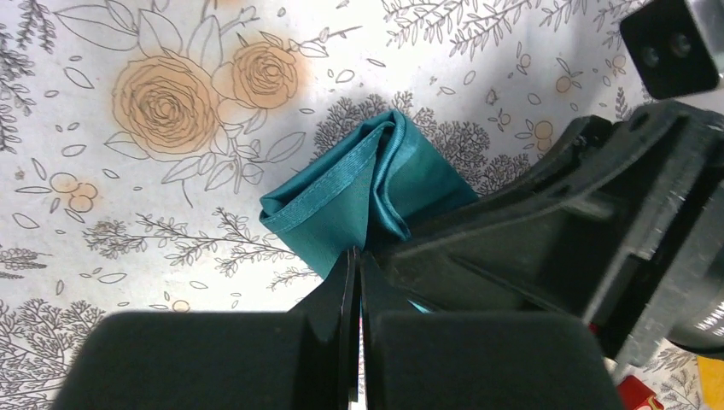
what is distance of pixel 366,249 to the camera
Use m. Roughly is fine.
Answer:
Approximately 0.15m.
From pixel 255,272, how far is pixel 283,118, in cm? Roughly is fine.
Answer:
Straight line: 8cm.
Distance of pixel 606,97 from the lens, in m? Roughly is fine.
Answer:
That's 0.19m.
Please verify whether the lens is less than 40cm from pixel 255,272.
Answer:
yes
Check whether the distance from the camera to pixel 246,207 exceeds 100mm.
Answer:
yes
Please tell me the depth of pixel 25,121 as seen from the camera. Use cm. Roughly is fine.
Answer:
14cm.
